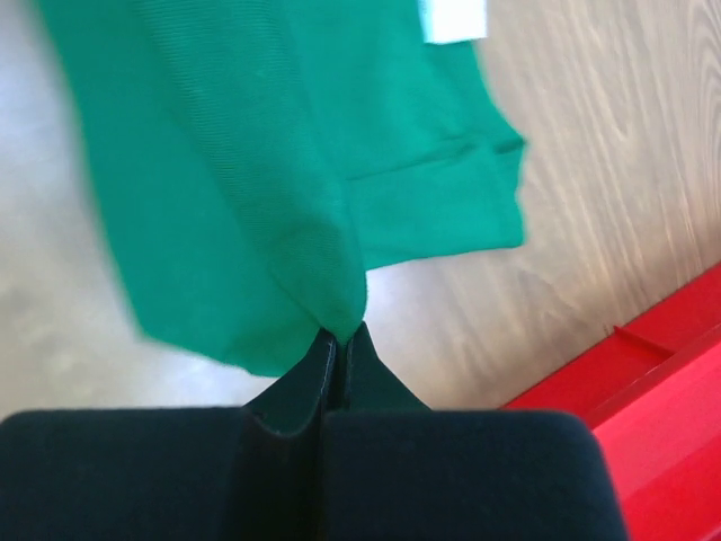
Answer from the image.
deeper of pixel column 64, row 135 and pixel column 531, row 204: pixel column 531, row 204
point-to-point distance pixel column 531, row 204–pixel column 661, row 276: 5.2 inches
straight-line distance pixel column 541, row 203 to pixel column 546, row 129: 1.9 inches
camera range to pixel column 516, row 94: 10.7 inches
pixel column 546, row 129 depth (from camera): 11.1 inches
